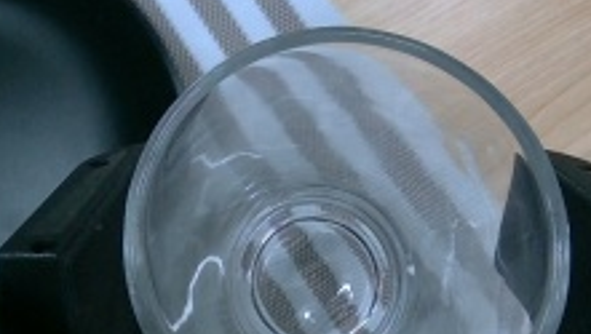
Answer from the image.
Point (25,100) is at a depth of 223 mm.
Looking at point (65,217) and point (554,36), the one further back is point (554,36).
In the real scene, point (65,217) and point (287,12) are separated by 178 mm, point to point.
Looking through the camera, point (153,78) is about 208 mm away.
